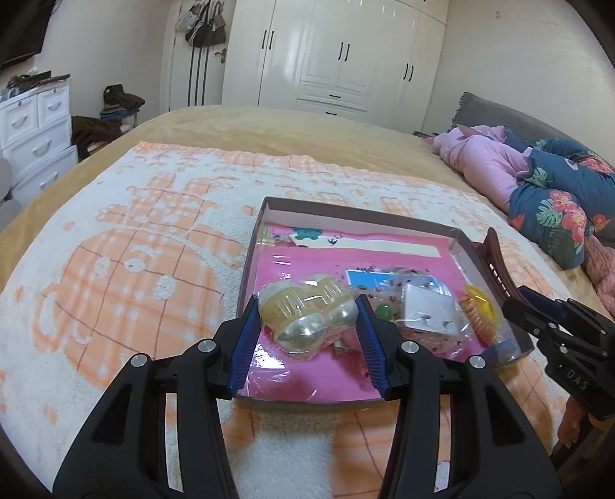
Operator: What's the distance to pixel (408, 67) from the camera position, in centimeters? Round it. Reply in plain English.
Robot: The depth of pixel (408, 67) is 195 cm.
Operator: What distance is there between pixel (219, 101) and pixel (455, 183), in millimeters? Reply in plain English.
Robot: The estimated distance from pixel (455, 183) to pixel (219, 101) is 2792 mm.
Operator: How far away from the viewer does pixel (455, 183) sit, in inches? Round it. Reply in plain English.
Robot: The depth of pixel (455, 183) is 28 in.
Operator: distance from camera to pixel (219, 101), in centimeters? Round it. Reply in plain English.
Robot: In this image, the depth of pixel (219, 101) is roughly 240 cm.
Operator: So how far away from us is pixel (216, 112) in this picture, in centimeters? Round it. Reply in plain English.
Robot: The camera sees pixel (216, 112) at a depth of 100 cm.
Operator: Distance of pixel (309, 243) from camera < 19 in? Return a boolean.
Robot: True
